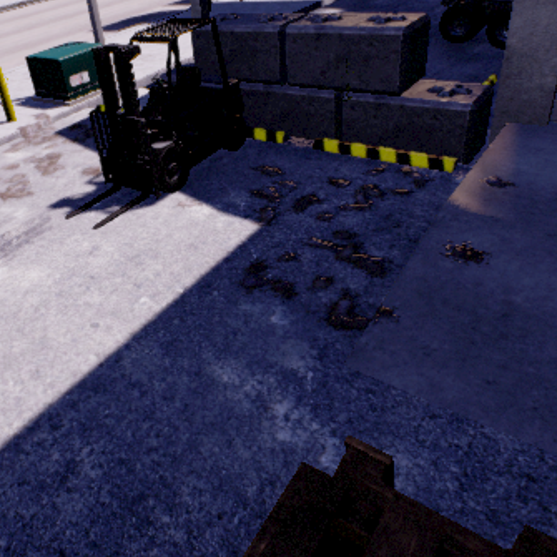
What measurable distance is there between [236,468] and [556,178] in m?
5.21

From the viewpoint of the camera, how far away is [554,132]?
26.4 ft

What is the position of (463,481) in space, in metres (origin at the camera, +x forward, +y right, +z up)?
(4.22, 1.25, -1.41)

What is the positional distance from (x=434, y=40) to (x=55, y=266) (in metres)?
14.3

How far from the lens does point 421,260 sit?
234 inches

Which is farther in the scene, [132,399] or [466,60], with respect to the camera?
[466,60]

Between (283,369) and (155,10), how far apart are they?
22692mm

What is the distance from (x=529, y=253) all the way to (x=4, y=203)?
727 centimetres

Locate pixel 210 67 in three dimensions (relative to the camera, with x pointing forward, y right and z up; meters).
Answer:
(9.50, -1.29, 3.94)

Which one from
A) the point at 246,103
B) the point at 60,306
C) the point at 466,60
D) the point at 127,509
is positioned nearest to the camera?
the point at 127,509

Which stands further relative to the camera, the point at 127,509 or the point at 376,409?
the point at 376,409

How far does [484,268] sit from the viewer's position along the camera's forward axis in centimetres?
578

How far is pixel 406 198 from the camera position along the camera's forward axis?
24.6 ft

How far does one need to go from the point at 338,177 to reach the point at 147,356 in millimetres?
4293

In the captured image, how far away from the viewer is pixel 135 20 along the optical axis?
69.3ft

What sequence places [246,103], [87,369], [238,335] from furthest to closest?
[246,103] > [238,335] > [87,369]

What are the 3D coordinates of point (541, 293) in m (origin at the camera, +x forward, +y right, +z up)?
(5.48, 2.35, -0.10)

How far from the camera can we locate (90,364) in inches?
201

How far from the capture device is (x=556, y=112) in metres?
8.23

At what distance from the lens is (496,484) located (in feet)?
13.8

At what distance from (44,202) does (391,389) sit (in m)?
5.97

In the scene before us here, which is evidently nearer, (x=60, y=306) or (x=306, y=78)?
(x=60, y=306)

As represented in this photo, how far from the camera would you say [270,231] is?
22.8 feet
